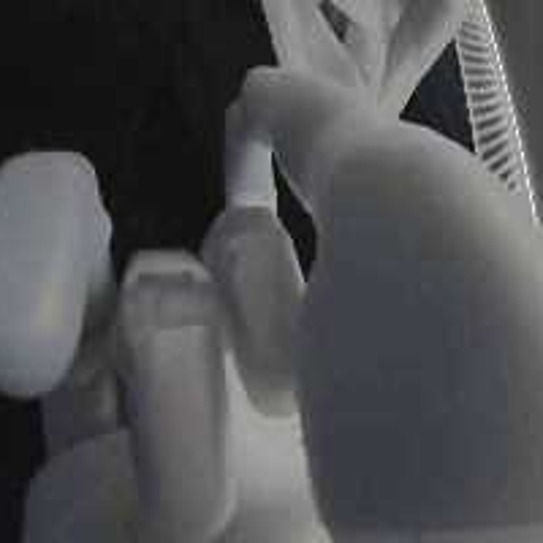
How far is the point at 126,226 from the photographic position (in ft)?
1.885

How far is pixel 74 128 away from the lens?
0.538 metres

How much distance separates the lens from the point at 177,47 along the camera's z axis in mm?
671

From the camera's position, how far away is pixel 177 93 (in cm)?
65.8

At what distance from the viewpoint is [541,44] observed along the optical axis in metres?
1.234

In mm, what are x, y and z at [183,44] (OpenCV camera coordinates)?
(-189, -364, 678)

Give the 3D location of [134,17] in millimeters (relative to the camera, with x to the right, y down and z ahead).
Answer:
(-280, -386, 621)

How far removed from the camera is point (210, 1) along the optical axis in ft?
2.398

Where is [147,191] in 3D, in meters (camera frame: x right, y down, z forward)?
(-0.213, -0.105, 0.603)

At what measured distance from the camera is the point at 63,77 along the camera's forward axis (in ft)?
1.746

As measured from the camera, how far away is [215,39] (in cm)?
72.6

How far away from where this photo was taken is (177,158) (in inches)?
25.34
